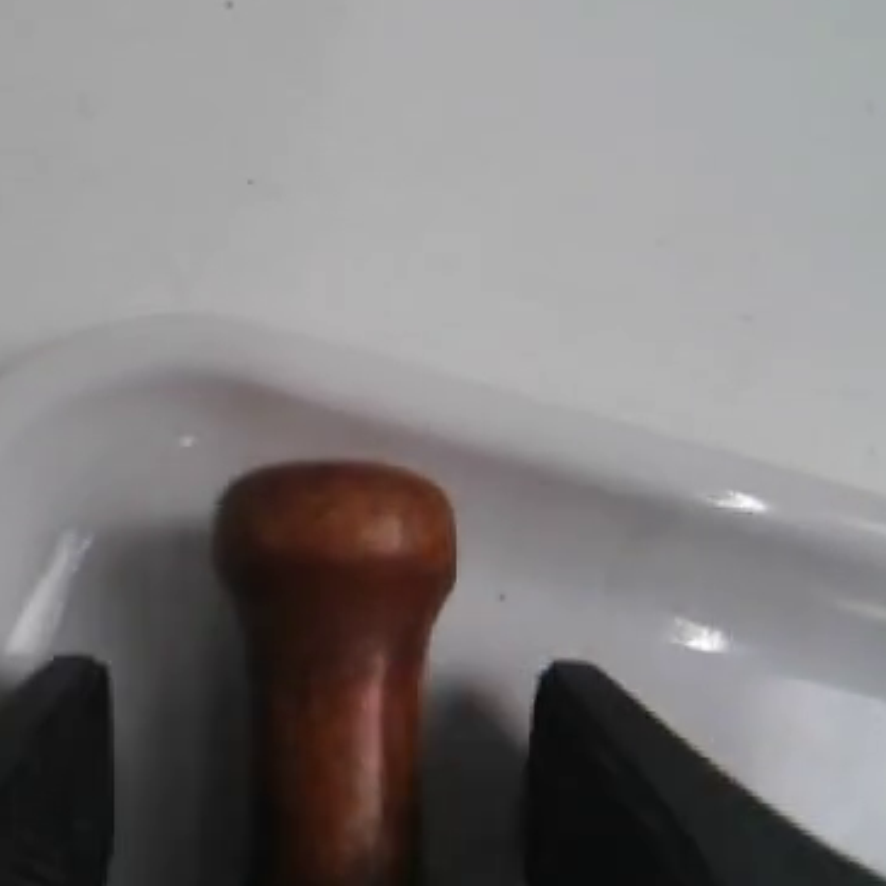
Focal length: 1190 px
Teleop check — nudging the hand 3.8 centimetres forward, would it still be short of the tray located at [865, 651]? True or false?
false
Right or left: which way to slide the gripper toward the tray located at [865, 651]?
right
